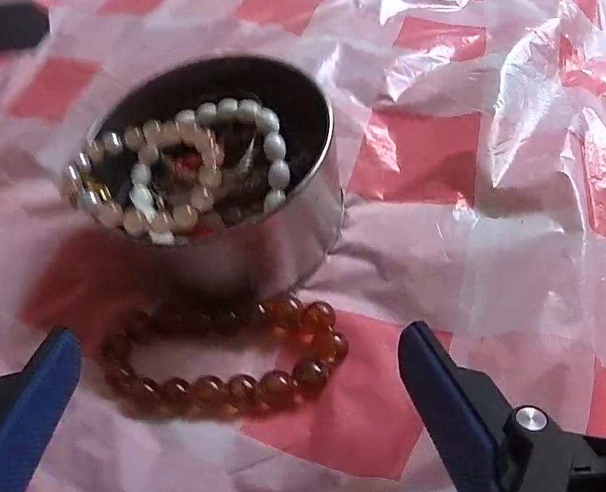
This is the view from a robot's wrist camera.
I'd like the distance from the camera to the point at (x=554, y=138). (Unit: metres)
0.178 m.
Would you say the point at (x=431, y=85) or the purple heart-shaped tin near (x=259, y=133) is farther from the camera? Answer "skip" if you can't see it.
skip
